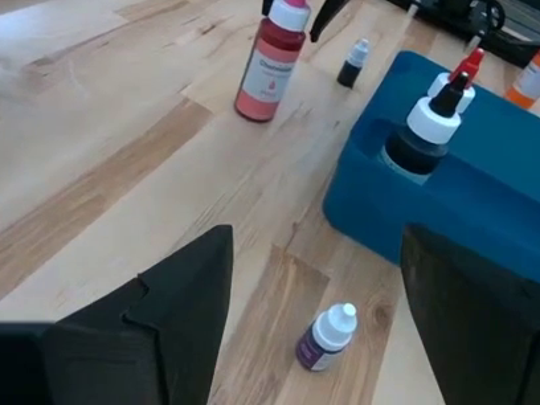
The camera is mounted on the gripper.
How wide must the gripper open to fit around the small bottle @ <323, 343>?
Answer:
1.9 cm.
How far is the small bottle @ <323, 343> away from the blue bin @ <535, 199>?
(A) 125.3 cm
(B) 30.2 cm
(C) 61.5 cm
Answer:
B
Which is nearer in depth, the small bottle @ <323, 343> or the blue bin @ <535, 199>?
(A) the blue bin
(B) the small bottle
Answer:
B
